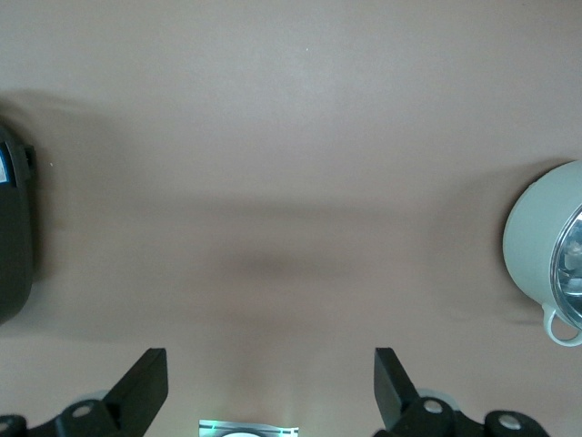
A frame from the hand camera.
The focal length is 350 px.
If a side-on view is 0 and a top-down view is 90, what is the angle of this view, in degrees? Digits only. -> 74
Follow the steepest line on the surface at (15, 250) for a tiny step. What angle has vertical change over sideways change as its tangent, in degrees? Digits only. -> 82
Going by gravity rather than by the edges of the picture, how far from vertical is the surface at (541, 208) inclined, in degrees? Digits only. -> 2
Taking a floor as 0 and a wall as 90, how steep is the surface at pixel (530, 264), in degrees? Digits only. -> 90
